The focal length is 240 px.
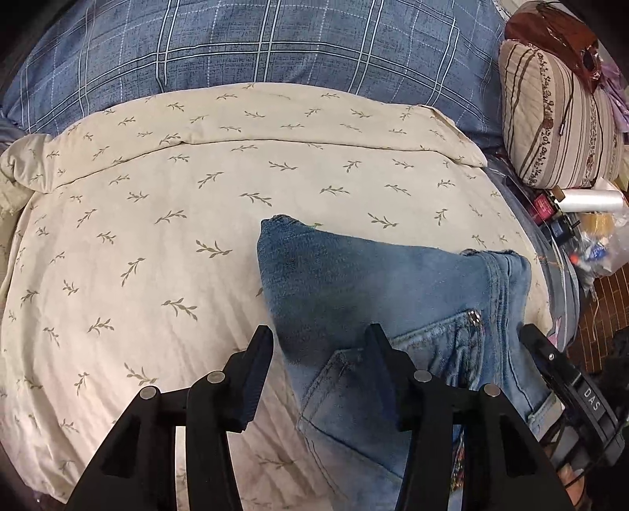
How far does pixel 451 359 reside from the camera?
0.12 m

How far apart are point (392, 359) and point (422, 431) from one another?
0.04m

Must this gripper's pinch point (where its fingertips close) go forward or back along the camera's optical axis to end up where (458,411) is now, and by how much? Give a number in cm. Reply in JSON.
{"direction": "back", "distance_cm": 7.0}

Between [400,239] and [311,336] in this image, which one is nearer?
[311,336]

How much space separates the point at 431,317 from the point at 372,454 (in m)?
0.08

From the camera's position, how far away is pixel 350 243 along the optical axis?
0.442ft

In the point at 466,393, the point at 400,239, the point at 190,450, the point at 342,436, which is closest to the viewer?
the point at 190,450

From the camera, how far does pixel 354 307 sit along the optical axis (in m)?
0.12

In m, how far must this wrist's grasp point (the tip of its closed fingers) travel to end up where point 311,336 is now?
0.008

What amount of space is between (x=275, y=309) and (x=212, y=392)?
0.07 m

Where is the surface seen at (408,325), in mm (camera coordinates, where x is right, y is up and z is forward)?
(50, -33, 124)

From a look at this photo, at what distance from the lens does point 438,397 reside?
0.06 metres

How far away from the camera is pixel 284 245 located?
0.13 metres

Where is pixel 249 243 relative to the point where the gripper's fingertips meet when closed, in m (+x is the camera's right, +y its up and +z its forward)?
(-0.048, 0.049, 0.043)

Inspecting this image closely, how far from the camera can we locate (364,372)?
107 millimetres

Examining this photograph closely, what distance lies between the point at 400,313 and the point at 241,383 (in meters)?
0.09

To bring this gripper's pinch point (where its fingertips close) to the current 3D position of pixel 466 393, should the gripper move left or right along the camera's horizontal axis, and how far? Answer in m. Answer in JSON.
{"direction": "right", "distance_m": 0.055}

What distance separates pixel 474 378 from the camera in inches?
4.53

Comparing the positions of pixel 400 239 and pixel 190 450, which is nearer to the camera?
pixel 190 450

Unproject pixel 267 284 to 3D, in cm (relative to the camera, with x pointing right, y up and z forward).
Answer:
(-2.7, -1.1, 13.4)

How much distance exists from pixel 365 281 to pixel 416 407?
0.242ft

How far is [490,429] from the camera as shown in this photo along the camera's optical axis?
0.151 ft

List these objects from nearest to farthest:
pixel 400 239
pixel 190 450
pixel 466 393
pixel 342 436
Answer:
pixel 190 450
pixel 466 393
pixel 342 436
pixel 400 239

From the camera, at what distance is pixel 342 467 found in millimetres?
101

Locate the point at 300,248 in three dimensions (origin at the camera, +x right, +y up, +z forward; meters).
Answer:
(-0.009, 0.008, 0.132)

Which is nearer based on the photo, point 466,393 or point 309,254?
point 466,393

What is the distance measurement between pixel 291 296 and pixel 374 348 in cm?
5.1
